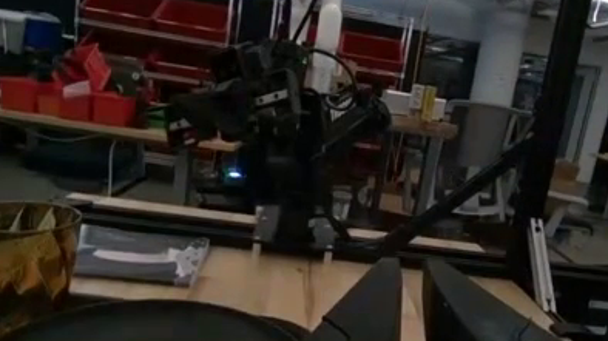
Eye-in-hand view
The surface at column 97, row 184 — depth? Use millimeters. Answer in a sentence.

The distance from the camera to the surface at column 97, row 184 is 3629 mm.

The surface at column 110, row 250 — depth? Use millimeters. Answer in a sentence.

The distance from the camera to the surface at column 110, row 250 is 722 mm.

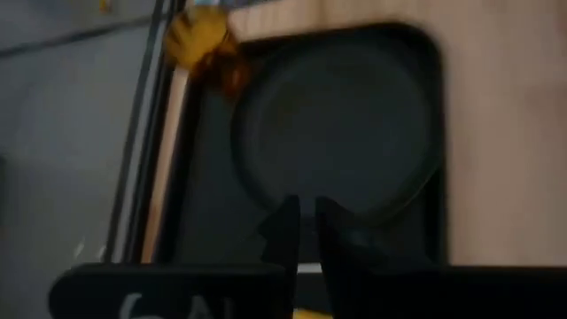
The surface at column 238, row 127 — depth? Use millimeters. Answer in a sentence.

The distance from the camera to the surface at column 238, row 127 is 384 mm.

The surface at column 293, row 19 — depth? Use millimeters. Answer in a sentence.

The distance from the camera to the surface at column 293, row 19 is 425 mm.

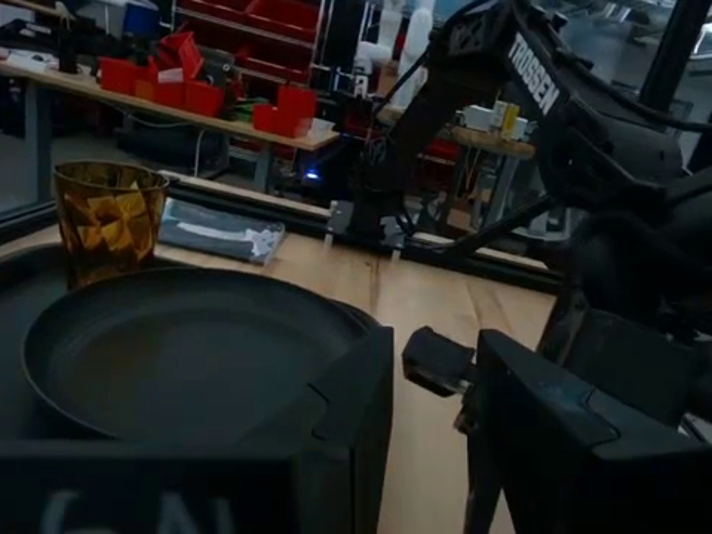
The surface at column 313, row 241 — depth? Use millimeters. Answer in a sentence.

The distance from the camera to the surface at column 313, row 241 is 776 mm.

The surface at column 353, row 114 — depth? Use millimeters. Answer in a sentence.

The distance from the camera to the surface at column 353, row 114 is 3166 mm.

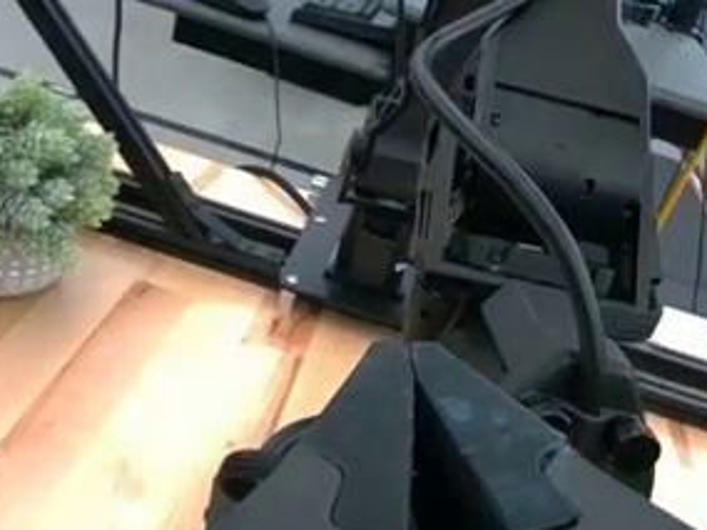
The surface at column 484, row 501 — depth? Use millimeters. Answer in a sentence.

The distance from the camera to the surface at column 484, row 501 is 68 mm.

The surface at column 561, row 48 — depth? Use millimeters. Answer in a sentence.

The distance from the camera to the surface at column 561, row 48 is 290 mm.

